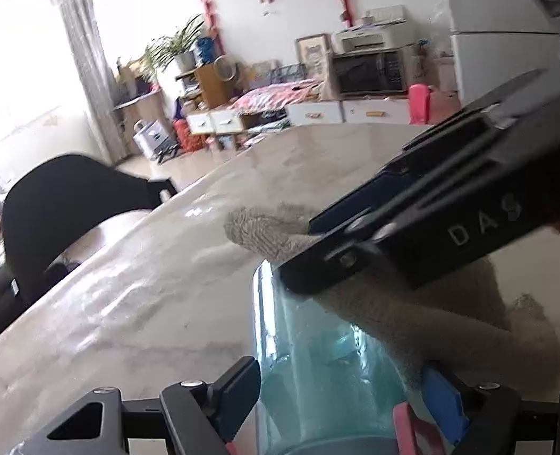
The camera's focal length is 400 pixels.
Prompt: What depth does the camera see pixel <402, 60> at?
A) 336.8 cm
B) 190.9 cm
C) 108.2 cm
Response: B

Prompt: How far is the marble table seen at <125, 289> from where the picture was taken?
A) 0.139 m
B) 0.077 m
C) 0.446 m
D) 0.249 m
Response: C

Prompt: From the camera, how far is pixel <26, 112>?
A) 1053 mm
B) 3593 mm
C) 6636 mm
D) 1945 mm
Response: B

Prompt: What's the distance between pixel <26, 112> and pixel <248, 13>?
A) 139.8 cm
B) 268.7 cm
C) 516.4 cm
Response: B

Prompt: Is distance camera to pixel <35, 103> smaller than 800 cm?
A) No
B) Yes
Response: B

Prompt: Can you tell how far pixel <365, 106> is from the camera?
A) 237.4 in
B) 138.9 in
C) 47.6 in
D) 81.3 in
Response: D

